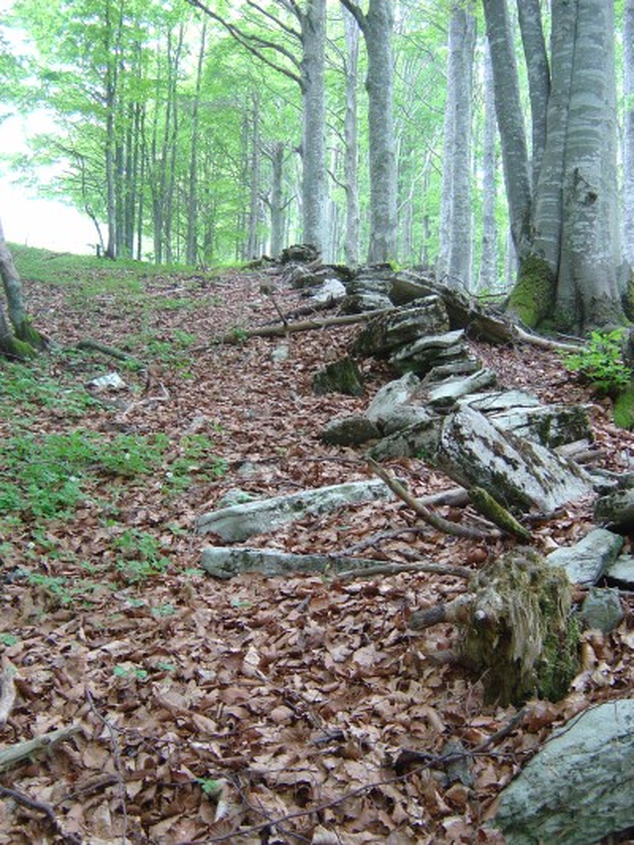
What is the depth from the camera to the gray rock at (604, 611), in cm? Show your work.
Opposite edges: (579, 612), (624, 612)
Real size across the view ≈ 23.2 cm
Apparent size = 624 - 579 = 45 px
Focal length ≈ 650 px
Distance = focal length × real size / apparent size = 650 × 23.2 / 45 = 335.1 cm
